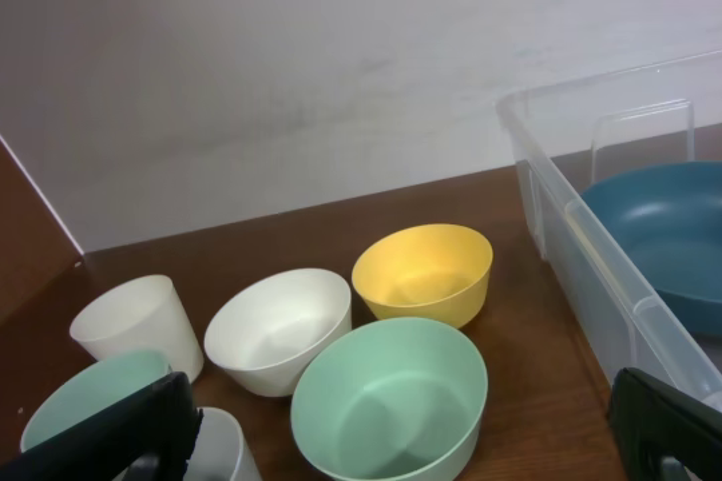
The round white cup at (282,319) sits 320mm from the gripper's fingertips.
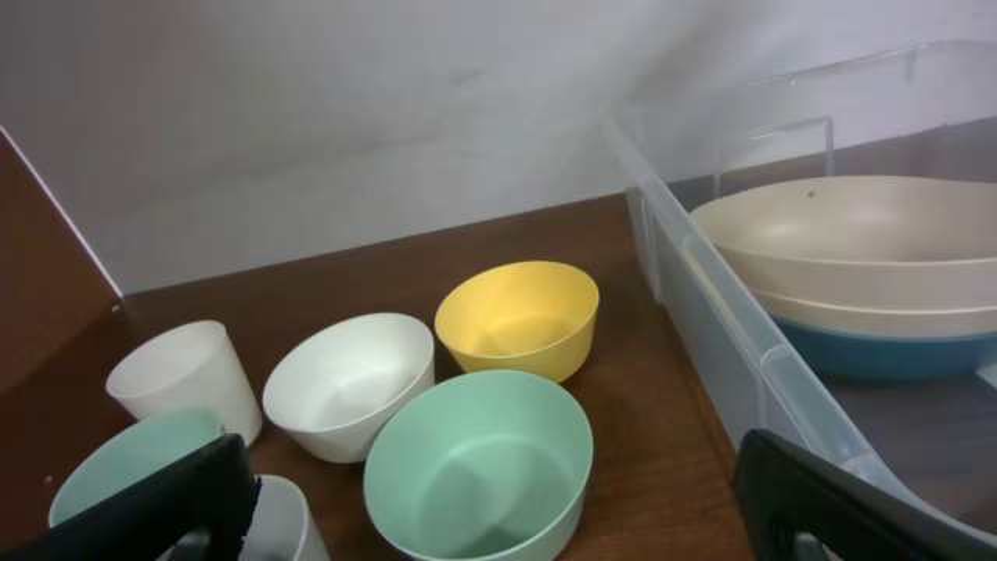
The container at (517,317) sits 331mm from the gripper's fingertips.
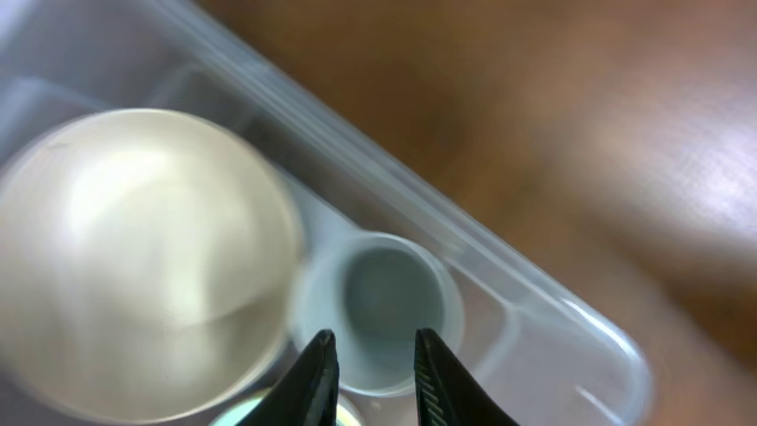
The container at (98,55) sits 397mm from the gripper's fingertips.
